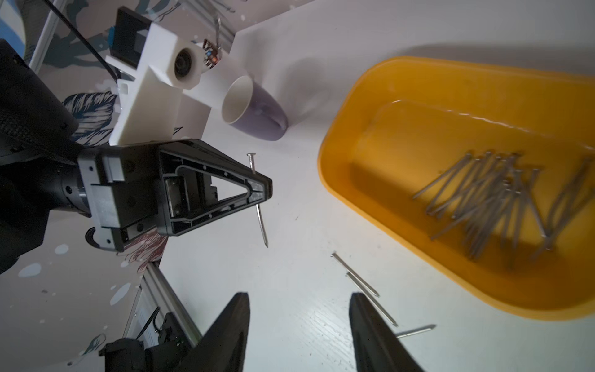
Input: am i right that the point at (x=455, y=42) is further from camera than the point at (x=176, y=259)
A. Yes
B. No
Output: B. No
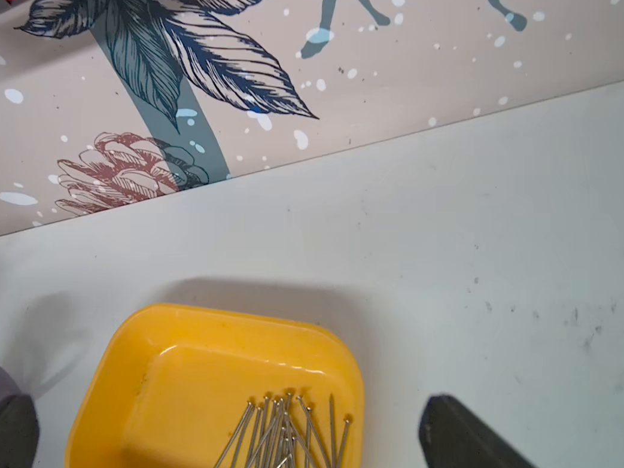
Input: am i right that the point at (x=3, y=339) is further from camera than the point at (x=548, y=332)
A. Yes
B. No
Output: A. Yes
